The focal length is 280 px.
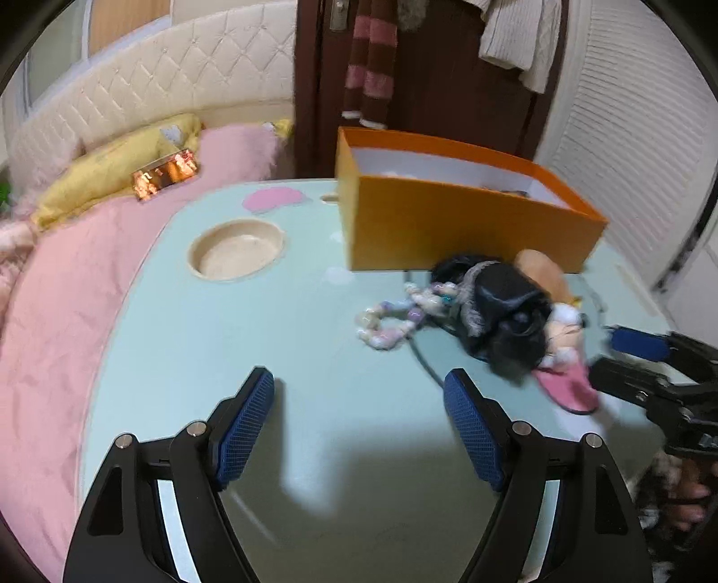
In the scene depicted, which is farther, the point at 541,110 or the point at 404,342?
the point at 541,110

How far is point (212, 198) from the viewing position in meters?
0.245

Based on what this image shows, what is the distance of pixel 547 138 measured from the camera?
64.2 centimetres

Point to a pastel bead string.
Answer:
(390, 321)

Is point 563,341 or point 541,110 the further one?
point 541,110

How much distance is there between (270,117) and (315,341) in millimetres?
813

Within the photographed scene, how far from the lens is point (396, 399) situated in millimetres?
124

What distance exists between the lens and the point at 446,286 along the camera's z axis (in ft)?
0.466

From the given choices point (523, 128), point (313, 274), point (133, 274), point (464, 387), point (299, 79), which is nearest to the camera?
point (464, 387)

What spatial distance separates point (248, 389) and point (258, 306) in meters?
0.070

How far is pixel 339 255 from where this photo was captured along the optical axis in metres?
0.192

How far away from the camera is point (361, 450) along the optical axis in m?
0.106

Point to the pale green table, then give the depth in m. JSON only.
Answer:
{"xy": [224, 359], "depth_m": 0.129}

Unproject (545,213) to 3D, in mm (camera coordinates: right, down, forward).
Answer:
(134, -62, 155)

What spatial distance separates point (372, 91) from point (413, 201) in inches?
23.97

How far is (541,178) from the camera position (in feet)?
0.824

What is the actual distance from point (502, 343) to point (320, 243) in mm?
143

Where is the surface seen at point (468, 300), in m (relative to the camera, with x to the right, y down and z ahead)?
(0.054, 0.000, 0.126)

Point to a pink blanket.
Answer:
(54, 292)

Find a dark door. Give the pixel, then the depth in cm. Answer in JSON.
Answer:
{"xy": [439, 90], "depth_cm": 60.5}

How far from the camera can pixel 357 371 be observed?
5.22 inches

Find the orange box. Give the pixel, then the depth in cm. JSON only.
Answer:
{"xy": [448, 224], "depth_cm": 15.7}
